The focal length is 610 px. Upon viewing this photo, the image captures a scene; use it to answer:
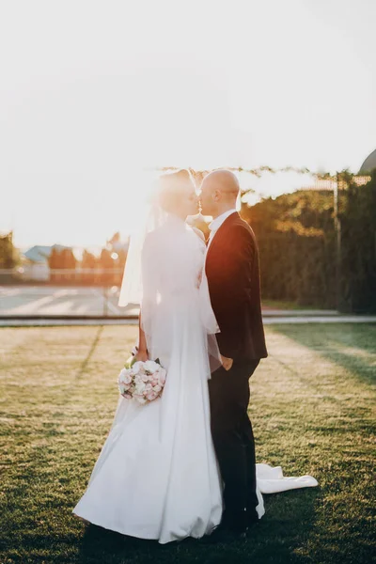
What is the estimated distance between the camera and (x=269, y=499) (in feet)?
13.1

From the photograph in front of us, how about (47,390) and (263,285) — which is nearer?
(47,390)

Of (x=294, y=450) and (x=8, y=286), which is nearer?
(x=294, y=450)

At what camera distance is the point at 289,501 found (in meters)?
3.97

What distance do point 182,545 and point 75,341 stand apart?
29.7 feet

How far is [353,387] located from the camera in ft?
24.7

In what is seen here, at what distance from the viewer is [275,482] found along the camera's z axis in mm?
4188

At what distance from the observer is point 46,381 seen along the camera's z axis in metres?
8.00

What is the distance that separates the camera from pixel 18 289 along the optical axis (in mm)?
37625

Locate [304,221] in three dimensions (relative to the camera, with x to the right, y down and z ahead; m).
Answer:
(4.14, -2.16, 21.92)

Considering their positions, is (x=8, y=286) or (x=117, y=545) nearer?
(x=117, y=545)

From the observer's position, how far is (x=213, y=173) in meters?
3.44

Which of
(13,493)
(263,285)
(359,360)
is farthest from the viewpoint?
(263,285)

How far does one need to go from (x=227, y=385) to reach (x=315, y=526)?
3.25ft

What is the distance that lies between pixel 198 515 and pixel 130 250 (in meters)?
1.54

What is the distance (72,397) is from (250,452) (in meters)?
3.77

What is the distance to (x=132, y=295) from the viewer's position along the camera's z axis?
11.7ft

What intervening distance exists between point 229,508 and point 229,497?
0.19 ft

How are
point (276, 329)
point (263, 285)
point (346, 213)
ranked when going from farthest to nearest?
point (263, 285) > point (346, 213) > point (276, 329)

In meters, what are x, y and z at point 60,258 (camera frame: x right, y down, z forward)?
(-9.46, -1.71, 45.62)

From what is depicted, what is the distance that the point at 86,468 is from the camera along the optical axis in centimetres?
460

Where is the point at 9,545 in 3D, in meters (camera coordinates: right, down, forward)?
(-0.96, 1.42, 3.32)

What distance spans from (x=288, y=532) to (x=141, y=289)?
161 cm
